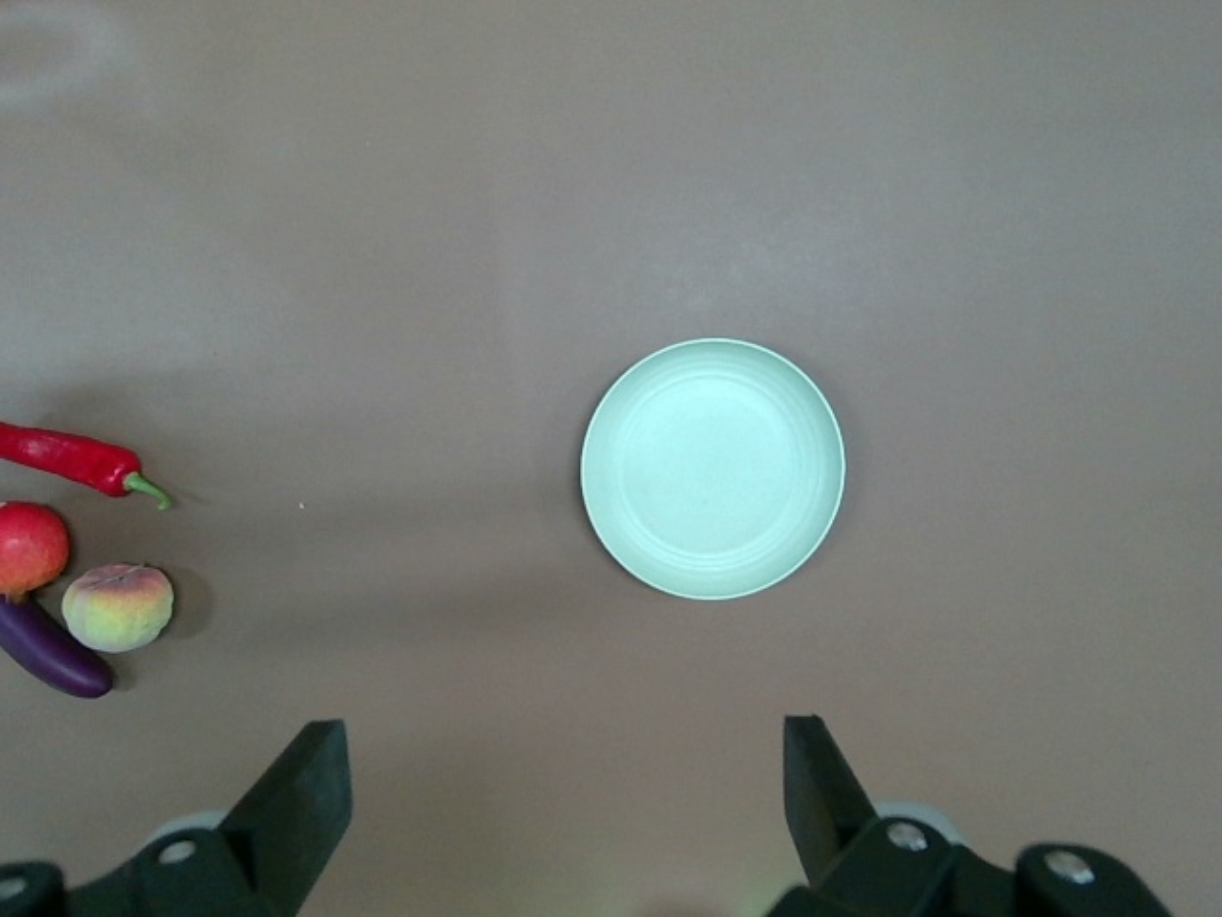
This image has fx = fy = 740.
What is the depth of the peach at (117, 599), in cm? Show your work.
Real span ~ 7.5 cm
Edges: (117, 564), (117, 652)
Span in the image = 652 - 564 = 88 px
Depth = focal length * real span / span in the image = 740 * 7.5 / 88 = 63.1 cm
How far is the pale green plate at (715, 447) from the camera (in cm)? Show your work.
Real span ~ 22.2 cm
Edges: (619, 562), (804, 377)
Span in the image = sqrt((804 - 619)**2 + (562 - 377)**2) = 262 px
Depth = focal length * real span / span in the image = 740 * 22.2 / 262 = 62.7 cm
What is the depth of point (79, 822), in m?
0.701
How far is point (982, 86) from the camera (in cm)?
60.3
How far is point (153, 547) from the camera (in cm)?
66.7
